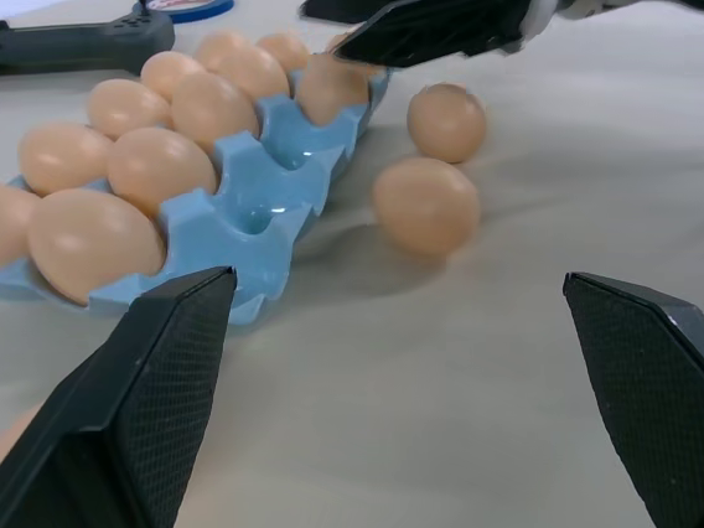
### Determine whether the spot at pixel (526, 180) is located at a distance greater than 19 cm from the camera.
Yes

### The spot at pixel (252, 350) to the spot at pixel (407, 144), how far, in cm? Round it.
16 cm

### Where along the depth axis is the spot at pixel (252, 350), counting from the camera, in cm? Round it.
18 cm

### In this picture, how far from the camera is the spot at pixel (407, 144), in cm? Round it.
29 cm

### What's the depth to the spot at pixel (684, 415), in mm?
65 mm

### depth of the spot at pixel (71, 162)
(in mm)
209 mm

